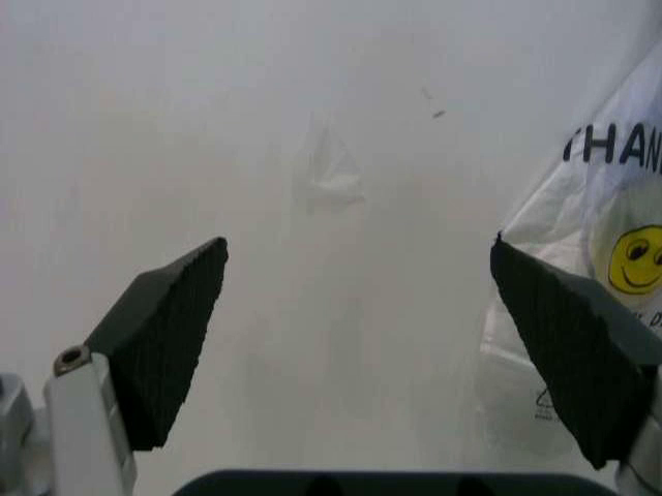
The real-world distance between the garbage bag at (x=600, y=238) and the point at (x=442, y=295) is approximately 15.7 cm.
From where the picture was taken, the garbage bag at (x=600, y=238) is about 33.1 cm away.
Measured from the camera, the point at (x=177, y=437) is 38.2 cm away.
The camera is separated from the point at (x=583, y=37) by 33.7 cm.
